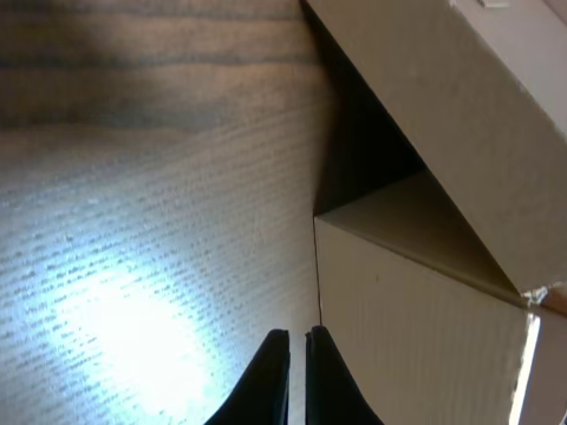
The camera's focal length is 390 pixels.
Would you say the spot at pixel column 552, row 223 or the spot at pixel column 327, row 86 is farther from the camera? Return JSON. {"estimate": "spot at pixel column 327, row 86"}
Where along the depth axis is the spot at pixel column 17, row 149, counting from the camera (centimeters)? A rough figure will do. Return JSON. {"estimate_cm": 11}
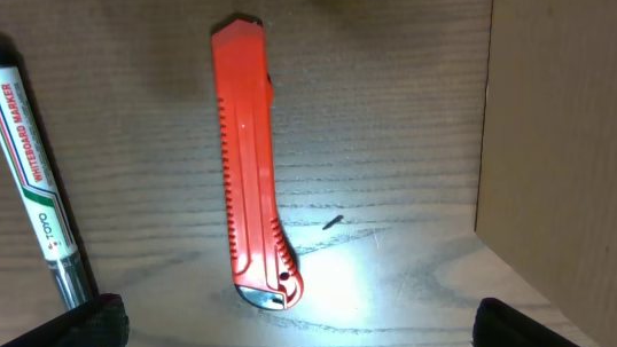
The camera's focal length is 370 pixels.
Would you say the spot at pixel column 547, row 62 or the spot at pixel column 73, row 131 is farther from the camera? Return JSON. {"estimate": "spot at pixel column 73, row 131"}
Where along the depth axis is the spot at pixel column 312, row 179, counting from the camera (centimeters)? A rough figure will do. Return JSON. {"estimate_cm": 20}
